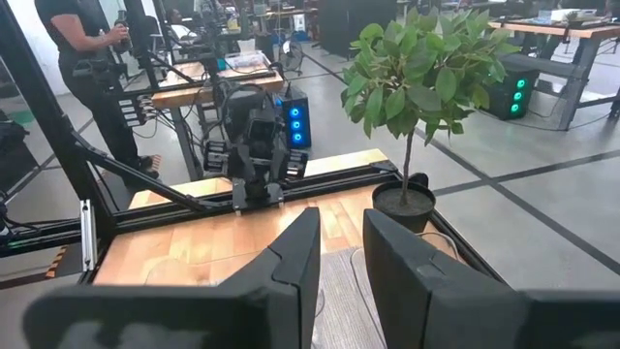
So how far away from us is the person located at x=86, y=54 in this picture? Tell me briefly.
Looks like 6.3 ft.

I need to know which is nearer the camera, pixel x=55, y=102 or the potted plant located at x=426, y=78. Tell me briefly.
Looks like the potted plant located at x=426, y=78.

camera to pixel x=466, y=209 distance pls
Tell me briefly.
It's about 6.8 ft away.

